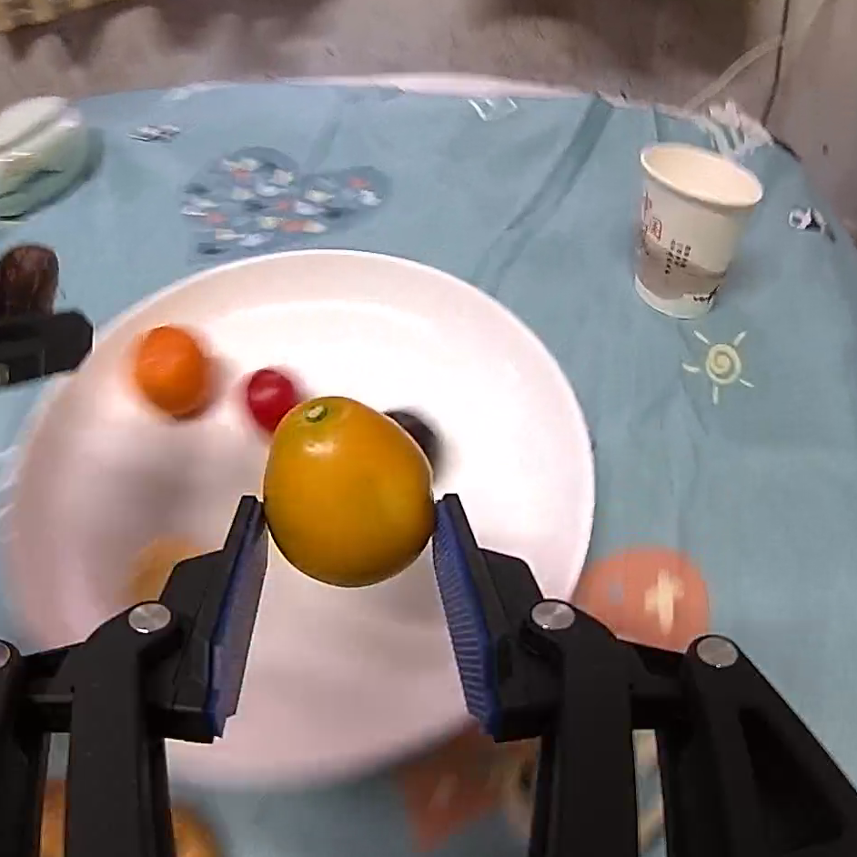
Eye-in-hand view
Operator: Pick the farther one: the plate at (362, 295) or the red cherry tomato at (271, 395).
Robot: plate
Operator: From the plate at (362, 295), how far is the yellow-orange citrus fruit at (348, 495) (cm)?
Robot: 20.0
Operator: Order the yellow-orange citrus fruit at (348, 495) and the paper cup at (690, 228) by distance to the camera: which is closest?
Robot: yellow-orange citrus fruit
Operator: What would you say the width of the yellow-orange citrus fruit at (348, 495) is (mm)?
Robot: 34
